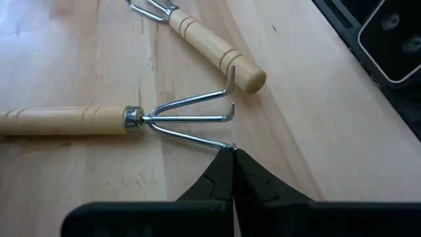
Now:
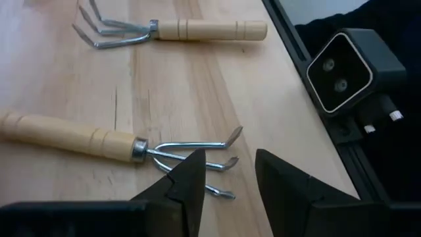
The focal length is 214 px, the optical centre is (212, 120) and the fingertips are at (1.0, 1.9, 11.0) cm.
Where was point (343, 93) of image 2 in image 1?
[416, 54]
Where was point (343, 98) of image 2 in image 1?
[417, 61]
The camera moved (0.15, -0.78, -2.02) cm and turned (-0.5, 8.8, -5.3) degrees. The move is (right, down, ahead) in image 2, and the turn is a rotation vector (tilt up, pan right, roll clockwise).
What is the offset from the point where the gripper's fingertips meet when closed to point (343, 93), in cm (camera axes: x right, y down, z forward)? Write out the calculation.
Match in image 1: (416, 54)
Lens distortion: small
Without the rotation = (416, 54) rotated by (0.5, -8.8, 5.3) degrees = (366, 75)
Shift in x = 366 − 343 = 23 px
Pixels from centre = 366 − 212 = 154 px
Depth = (focal length × move right − pixels from centre × move ahead) / shift = (214 × 0.15 − 154 × (-2.02)) / 23 = (32.1 − (-311.08)) / 23 = 343.18 / 23 = 14.9 cm
Right of the camera = (x − centre x) × depth / focal length = (343 − 212) × 14.9 / 214 = 9.1 cm
Down from the camera = (y − centre y) × depth / focal length = (93 − 120) × 14.9 / 214 = -1.9 cm
Offset = (right, down, depth) − fingertips = (9.1, -1.9, 14.9) − (1.0, 1.9, 11.0) = (8.1, -3.8, 3.9) cm
Between the fingers? no
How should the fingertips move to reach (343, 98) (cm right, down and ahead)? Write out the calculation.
Match in image 1: (417, 61)
Lens distortion: small
Without the rotation = (417, 61) rotated by (0.5, -8.8, 5.3) degrees = (366, 82)
Shift in x = 366 − 343 = 23 px
Pixels from centre = 366 − 212 = 154 px
Depth = (focal length × move right − pixels from centre × move ahead) / shift = (214 × 0.15 − 154 × (-2.02)) / 23 = (32.1 − (-311.08)) / 23 = 343.18 / 23 = 14.9 cm
Right of the camera ≈ 9.3 cm
Down from the camera ≈ -1.5 cm
Offset = (right, down, depth) − fingertips = (9.3, -1.5, 14.9) − (1.0, 1.9, 11.0) = (8.3, -3.4, 3.9) cm
Between the fingers? no
